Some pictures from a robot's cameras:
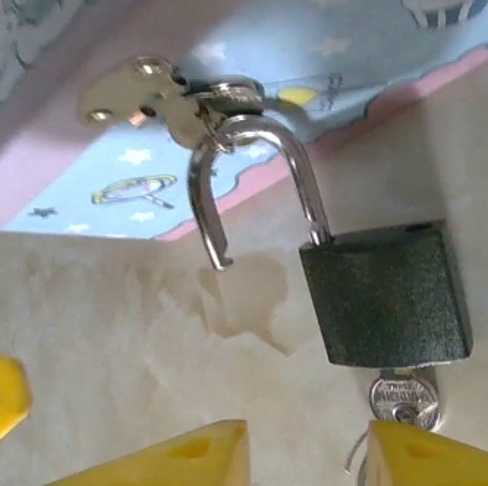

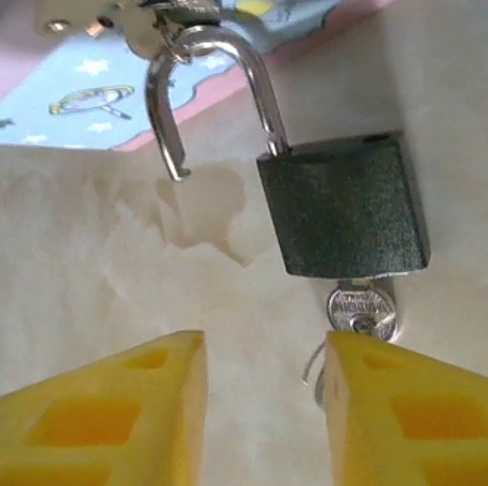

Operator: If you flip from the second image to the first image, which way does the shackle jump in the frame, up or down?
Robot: down
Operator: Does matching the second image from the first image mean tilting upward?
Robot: no
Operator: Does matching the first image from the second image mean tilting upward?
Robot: yes
